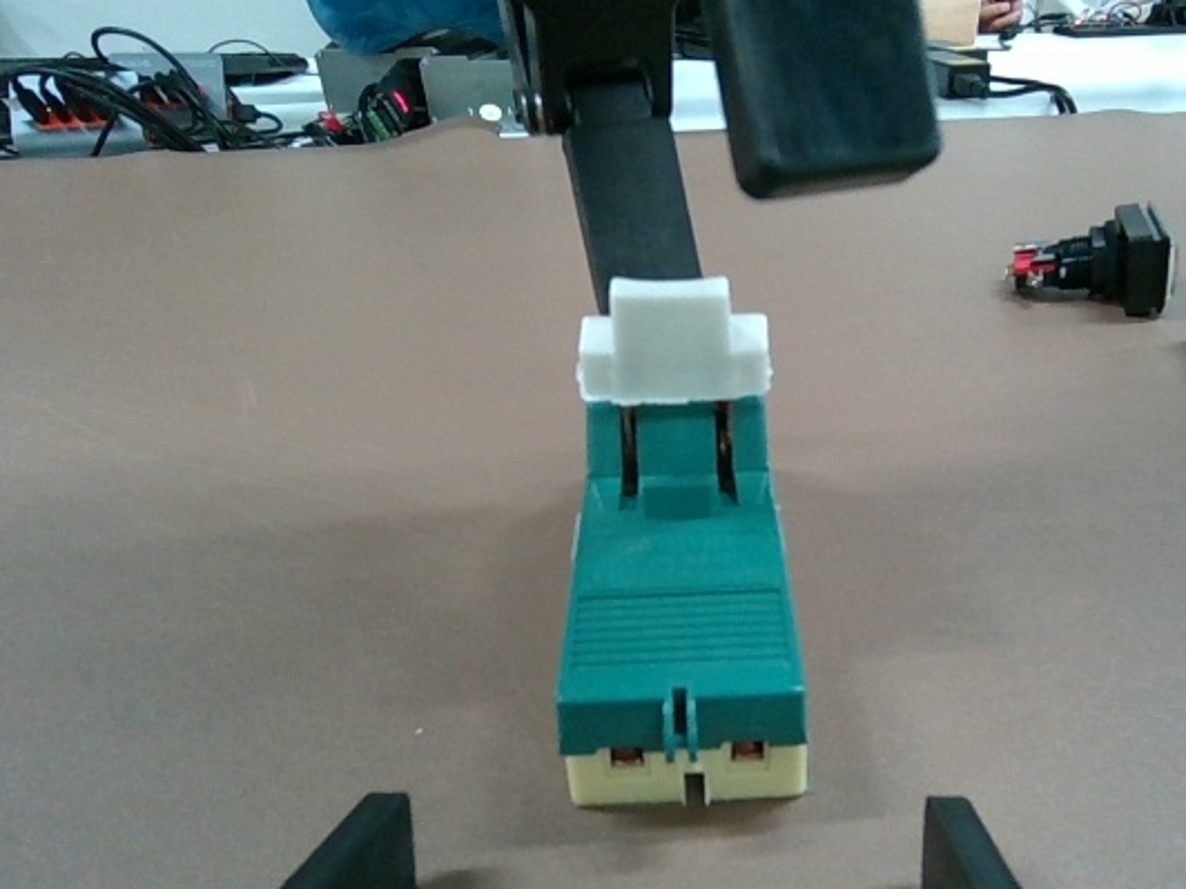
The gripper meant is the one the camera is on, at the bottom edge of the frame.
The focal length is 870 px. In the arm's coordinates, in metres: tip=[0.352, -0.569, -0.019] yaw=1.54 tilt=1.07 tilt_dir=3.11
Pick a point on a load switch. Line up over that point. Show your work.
Load switch: at (681, 624)
Where the gripper would land: (666, 848)
Error right in the image ≈ 0.003 m
Error up in the image ≈ 0.020 m
Image right, in the arm's axes = (cos(yaw), sin(yaw)) = (cos(1.54), sin(1.54)) = (0.031, 1.000)
Image up, in the arm's axes = (-sin(yaw), cos(yaw)) = (-1.000, 0.031)
Move = error right * image right + error up * image up = 0.003 * (0.031, 1.000) + 0.020 * (-1.000, 0.031) = (-0.020, 0.004) m
Target = tip + move = (0.352, -0.569) + (-0.020, 0.004) = (0.332, -0.565) m
Distance to move = sqrt((-0.020)^2 + 0.004^2) = 0.02040 m
Lined up to begin with (within 0.02 m)? 0.02040 >= 0.02, so no
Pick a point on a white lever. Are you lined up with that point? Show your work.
White lever: at (676, 346)
Where the gripper would land: (666, 848)
Error right in the image ≈ 0.003 m
Error up in the image ≈ 0.071 m
Image right, in the arm's axes = (cos(yaw), sin(yaw)) = (cos(1.54), sin(1.54)) = (0.031, 1.000)
Image up, in the arm's axes = (-sin(yaw), cos(yaw)) = (-1.000, 0.031)
Move = error right * image right + error up * image up = 0.003 * (0.031, 1.000) + 0.071 * (-1.000, 0.031) = (-0.071, 0.005) m
Target = tip + move = (0.352, -0.569) + (-0.071, 0.005) = (0.281, -0.564) m
Distance to move = sqrt((-0.071)^2 + 0.005^2) = 0.071 m
Lined up (within 0.02 m)? 0.071 >= 0.02, so no
